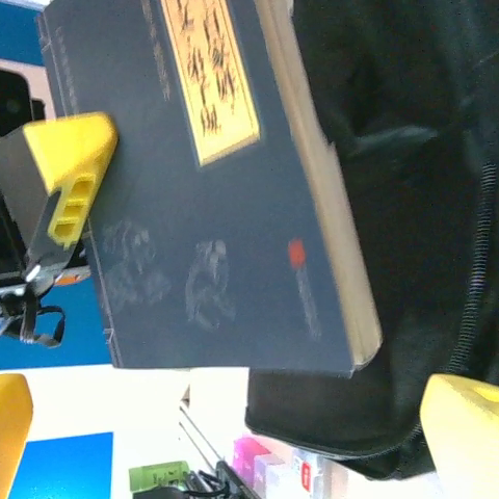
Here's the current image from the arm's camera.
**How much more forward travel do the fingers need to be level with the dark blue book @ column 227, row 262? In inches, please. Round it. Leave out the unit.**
2

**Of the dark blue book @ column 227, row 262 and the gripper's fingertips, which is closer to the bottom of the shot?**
the gripper's fingertips

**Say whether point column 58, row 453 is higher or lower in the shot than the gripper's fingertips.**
lower

